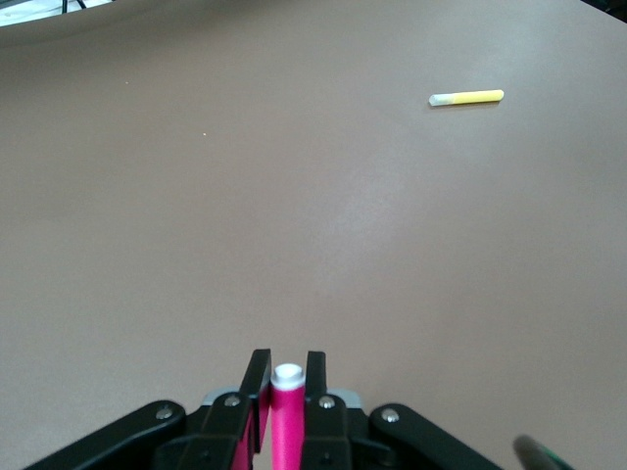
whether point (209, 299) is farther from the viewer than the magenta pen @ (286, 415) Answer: yes
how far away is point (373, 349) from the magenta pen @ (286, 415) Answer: 8.2 inches
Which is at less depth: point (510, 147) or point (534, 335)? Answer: point (534, 335)
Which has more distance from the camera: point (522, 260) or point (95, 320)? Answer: point (522, 260)
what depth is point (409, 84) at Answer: 22.9 inches
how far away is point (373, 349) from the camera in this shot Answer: 13.2 inches
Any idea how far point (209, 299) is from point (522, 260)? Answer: 13.3 inches
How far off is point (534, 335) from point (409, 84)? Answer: 15.7 inches
